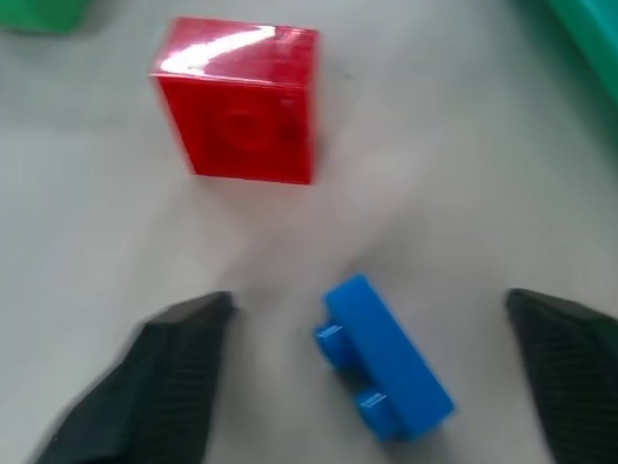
1. In a mirror-image copy of the picture, is the blue block located at (x=404, y=403) farther right than the red block located at (x=234, y=80)?
no
2. Looking at a transparency of this image from the side where it reads correctly, is the blue block located at (x=404, y=403) to the right or left?
right
